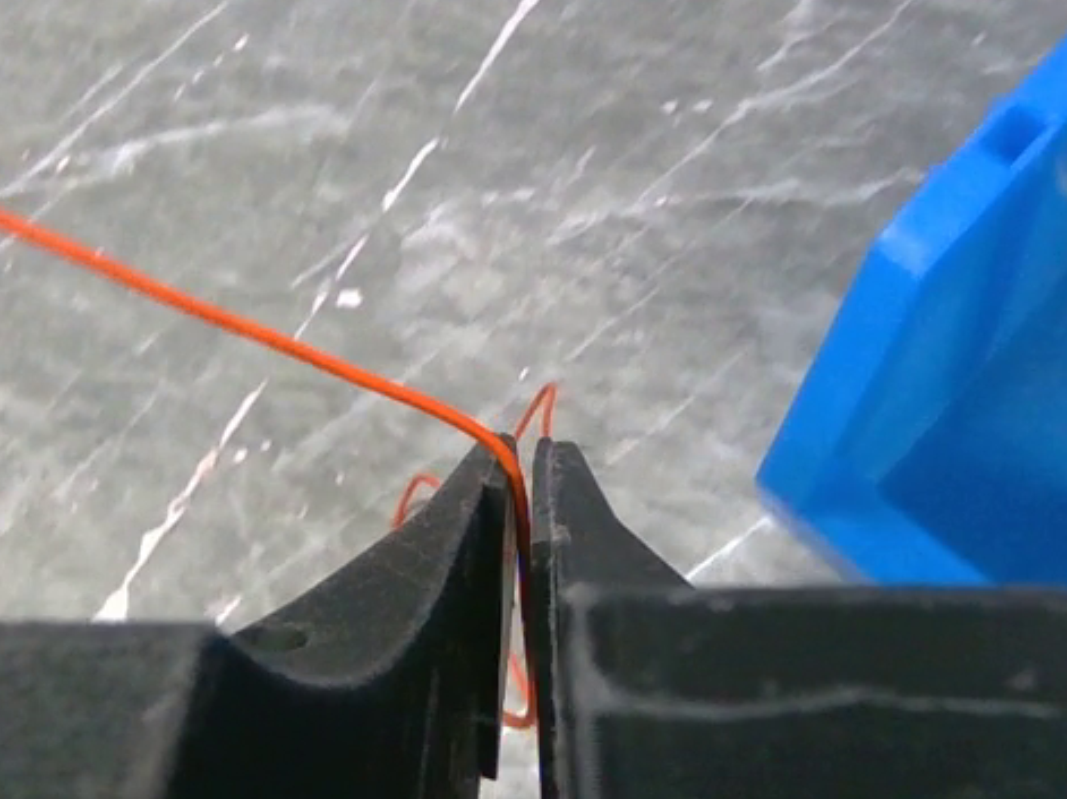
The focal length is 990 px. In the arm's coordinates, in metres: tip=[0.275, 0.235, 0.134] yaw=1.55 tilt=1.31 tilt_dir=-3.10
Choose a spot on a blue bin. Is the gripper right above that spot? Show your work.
Blue bin: at (997, 408)
Where the gripper would land: (654, 606)
Gap right in the picture ~ 0.093 m
Gap up in the picture ~ 0.048 m
Picture right, in the arm's axes = (cos(yaw), sin(yaw)) = (cos(1.55), sin(1.55)) = (0.021, 1.000)
Picture up, in the arm's axes = (-sin(yaw), cos(yaw)) = (-1.000, 0.021)
Move = gap right * picture right + gap up * picture up = 0.093 * (0.021, 1.000) + 0.048 * (-1.000, 0.021) = (-0.046, 0.094) m
Goal = tip + move = (0.275, 0.235) + (-0.046, 0.094) = (0.229, 0.329) m
Distance to move = sqrt((-0.046)**2 + 0.094**2) = 0.105 m
Lined up (within 0.02 m)? 0.105 >= 0.02, so no
